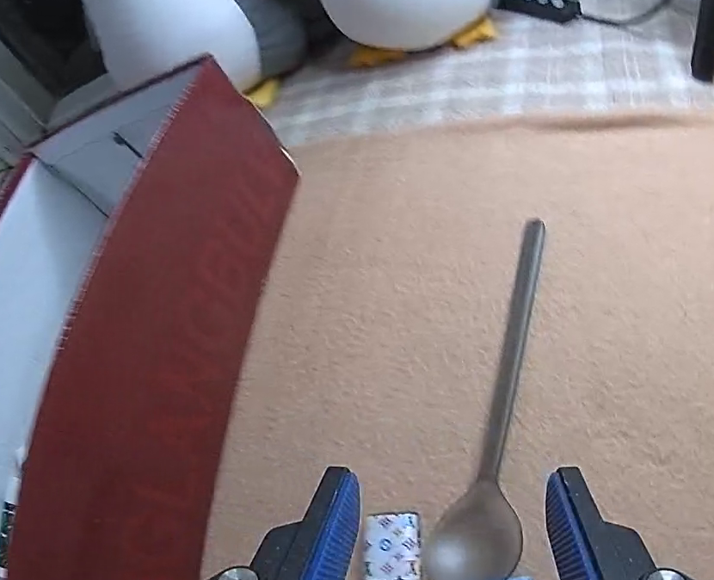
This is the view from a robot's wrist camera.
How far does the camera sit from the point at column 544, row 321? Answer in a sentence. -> The distance from the camera to the point at column 544, row 321 comes out to 210 mm.
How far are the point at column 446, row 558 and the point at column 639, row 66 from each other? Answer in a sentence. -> The point at column 446, row 558 and the point at column 639, row 66 sit about 284 mm from each other.
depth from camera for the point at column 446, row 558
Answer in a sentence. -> From the lens, the point at column 446, row 558 is about 173 mm away.
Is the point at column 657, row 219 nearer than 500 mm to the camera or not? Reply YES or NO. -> YES.
